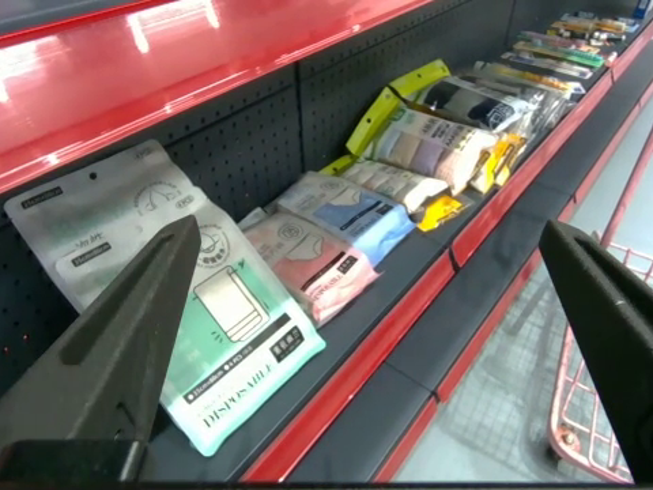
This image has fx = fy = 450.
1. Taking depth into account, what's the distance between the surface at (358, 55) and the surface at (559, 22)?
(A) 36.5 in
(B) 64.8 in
(A) 36.5 in
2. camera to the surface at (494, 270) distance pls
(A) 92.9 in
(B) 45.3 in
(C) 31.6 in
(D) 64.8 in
(B) 45.3 in
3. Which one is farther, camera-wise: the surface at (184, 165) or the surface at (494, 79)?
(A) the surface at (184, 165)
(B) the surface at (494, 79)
(B) the surface at (494, 79)
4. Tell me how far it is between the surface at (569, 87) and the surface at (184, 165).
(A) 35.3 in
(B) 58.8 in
(A) 35.3 in
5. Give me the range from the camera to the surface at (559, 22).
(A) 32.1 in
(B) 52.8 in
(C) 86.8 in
(B) 52.8 in
